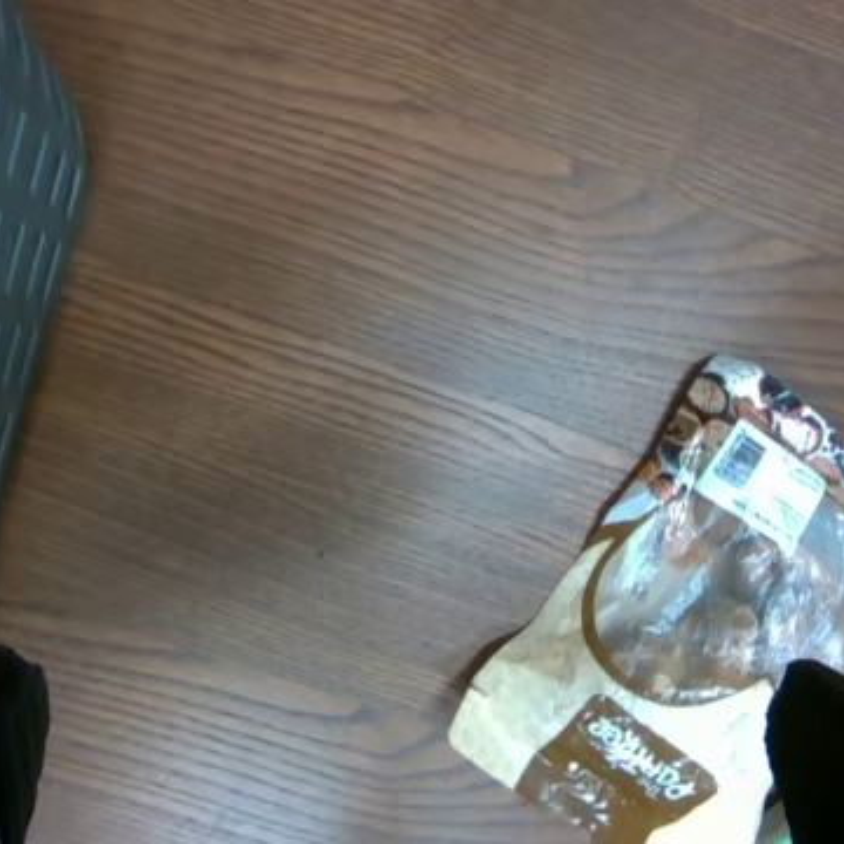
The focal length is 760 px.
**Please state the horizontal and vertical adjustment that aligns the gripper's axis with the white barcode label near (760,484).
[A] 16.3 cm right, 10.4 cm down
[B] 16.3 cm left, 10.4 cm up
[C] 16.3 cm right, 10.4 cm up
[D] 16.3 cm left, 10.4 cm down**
A

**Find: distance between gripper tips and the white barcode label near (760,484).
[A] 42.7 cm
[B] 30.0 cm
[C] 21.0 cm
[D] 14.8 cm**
B

